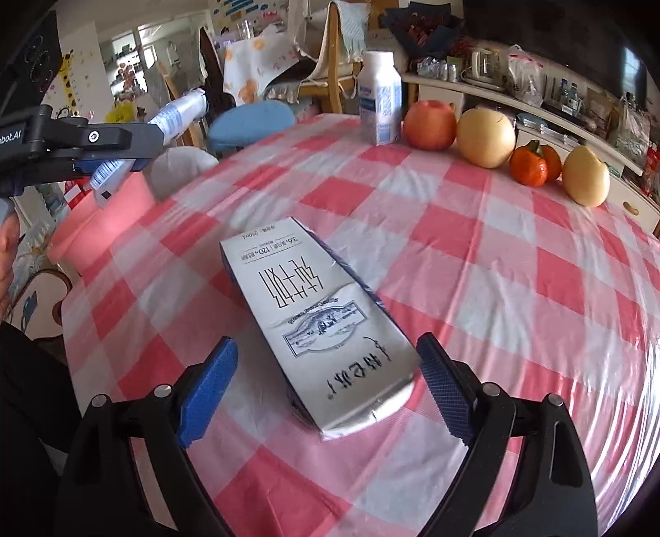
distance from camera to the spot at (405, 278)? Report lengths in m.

0.163

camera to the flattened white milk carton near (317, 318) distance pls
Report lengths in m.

0.114

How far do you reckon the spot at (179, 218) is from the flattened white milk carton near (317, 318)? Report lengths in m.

0.232

